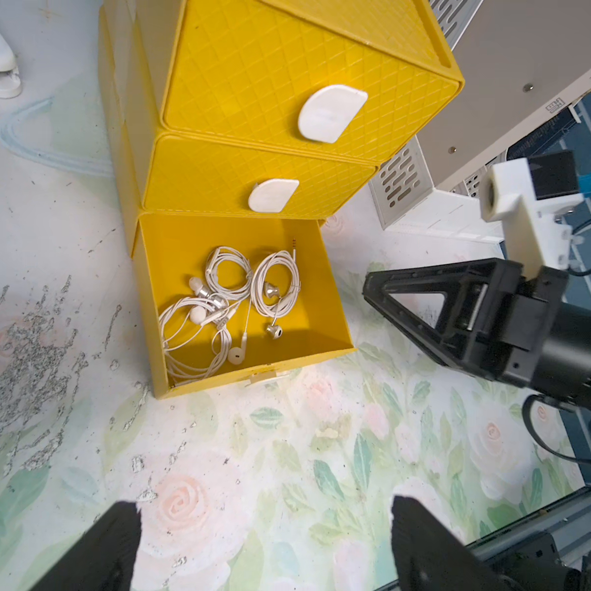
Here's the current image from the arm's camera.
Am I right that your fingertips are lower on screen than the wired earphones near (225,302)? Yes.
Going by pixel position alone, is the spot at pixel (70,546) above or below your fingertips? In the shot, the spot at pixel (70,546) is below the fingertips.
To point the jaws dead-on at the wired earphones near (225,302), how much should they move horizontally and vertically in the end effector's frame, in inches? Move 1.5 inches left and 1.8 inches down.
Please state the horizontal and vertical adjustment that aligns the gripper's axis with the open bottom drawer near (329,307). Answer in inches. You'd move 2.7 inches right and 2.4 inches down.
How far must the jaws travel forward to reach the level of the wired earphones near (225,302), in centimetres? That'd be 23.2 centimetres.
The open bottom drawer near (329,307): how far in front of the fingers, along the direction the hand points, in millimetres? Estimated 251 millimetres.
